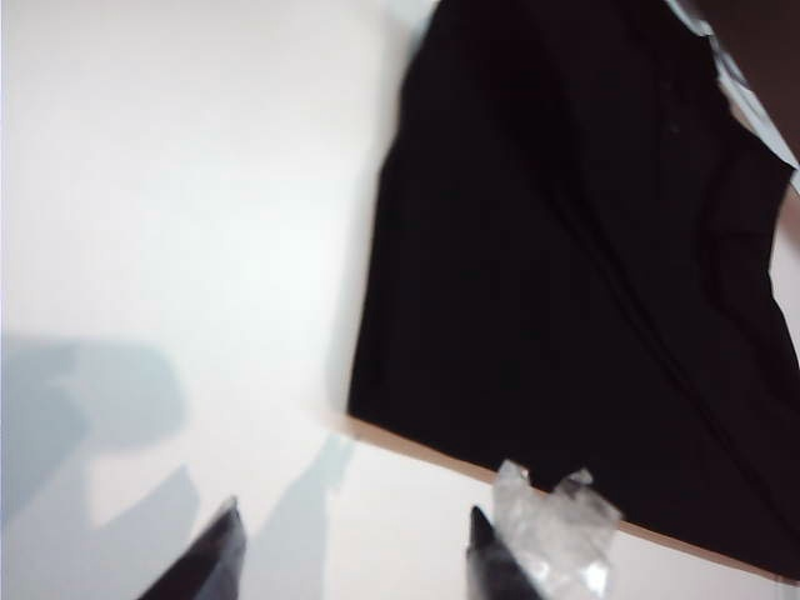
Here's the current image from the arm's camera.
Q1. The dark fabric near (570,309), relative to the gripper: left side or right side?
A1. right

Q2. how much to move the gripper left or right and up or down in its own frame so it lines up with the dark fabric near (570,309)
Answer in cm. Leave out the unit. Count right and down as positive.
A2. (9, 7)

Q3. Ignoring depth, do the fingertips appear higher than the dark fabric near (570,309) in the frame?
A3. no

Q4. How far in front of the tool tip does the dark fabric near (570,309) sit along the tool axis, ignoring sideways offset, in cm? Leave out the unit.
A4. 20

